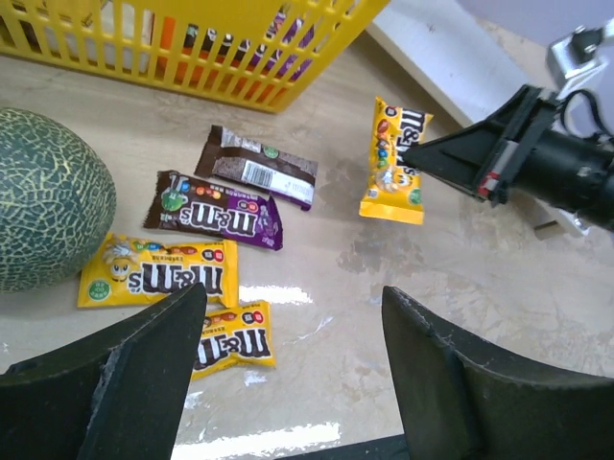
[request] With the yellow packet at pixel (393,196) as reference, select right or left: where is the purple packet at pixel (190,205) in the image?
A) left B) right
[reply] A
[request] The yellow packet at pixel (393,196) is the target. Which way does the brown packet at pixel (235,158) have to move in the image to reach it, right or left?
A) left B) right
[reply] B
[request] In this photo, with respect to the purple packet at pixel (190,205), does the green melon-like ball at pixel (56,184) appear left or right?
A) left B) right
[reply] A
